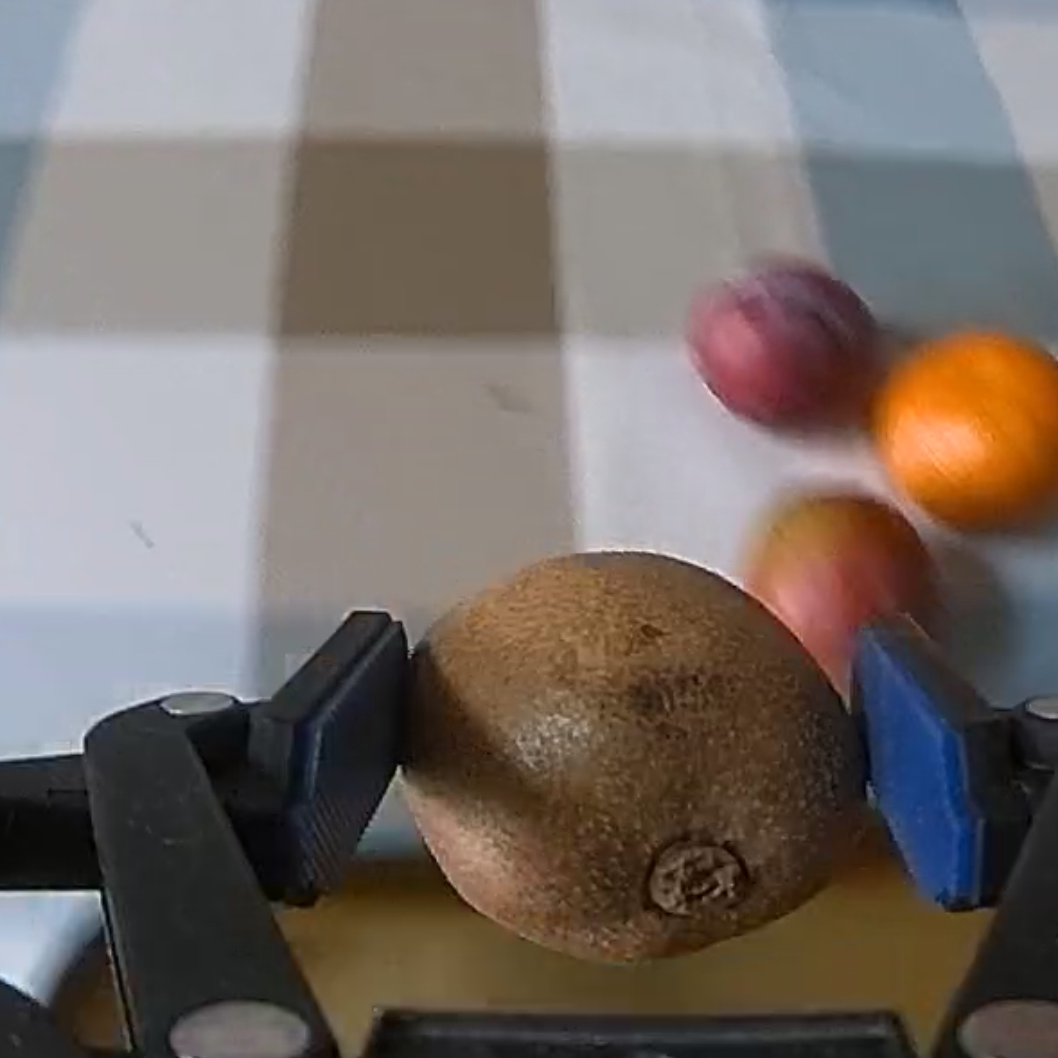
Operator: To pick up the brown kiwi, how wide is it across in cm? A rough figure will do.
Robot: 5cm
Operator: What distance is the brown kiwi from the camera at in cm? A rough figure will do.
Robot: 13cm
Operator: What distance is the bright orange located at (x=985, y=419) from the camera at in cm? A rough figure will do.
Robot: 25cm
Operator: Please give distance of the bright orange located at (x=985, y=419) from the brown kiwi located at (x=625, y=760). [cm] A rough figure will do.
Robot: 14cm
